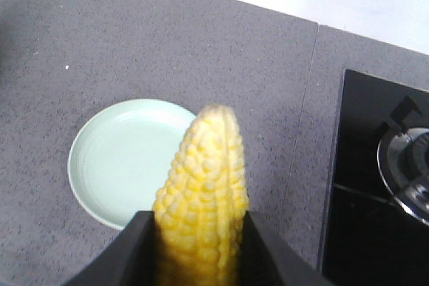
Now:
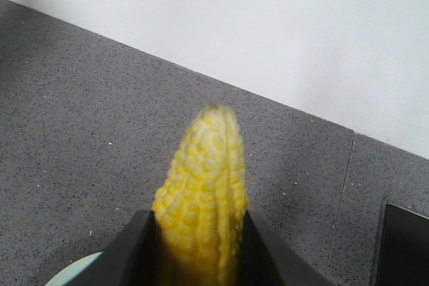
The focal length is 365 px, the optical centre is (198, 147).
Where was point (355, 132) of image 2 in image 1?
[319, 24]
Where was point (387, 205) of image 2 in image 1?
[346, 71]
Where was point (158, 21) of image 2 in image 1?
out of view
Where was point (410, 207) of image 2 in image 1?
[364, 71]
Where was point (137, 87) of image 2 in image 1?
[137, 0]
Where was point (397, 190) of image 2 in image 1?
[354, 61]
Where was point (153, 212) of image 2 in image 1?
on the gripper
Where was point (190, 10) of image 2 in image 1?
out of view
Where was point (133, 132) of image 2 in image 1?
[139, 31]
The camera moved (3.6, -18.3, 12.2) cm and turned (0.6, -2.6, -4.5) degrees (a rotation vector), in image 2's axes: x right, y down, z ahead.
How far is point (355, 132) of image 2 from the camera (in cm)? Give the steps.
In image 1: (319, 24)
Lens distortion: small
With the camera's turn undone = (319, 24) rotated by (-0.6, 2.6, 4.5) degrees = (347, 37)
Disparity in y = 37 - 132 = -95 px
Pixels from centre = 37 - 147 = -110 px
Depth = (focal length * move down - pixels from centre * move ahead) / disparity = (365 * (-18.3) - (-110) * 12.2) / (-95) = (-6679.5 - (-1342)) / (-95) = -5337.5 / (-95) = 56.2 cm
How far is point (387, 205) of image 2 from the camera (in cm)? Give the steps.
In image 1: (346, 71)
Lens distortion: small
With the camera's turn undone = (346, 71) rotated by (-0.6, 2.6, 4.5) degrees = (371, 86)
Disparity in y = 86 - 205 = -119 px
Pixels from centre = 86 - 147 = -61 px
Depth = (focal length * move down - pixels from centre * move ahead) / disparity = (365 * (-18.3) - (-61) * 12.2) / (-119) = (-6679.5 - (-744.2)) / (-119) = -5935.3 / (-119) = 49.9 cm
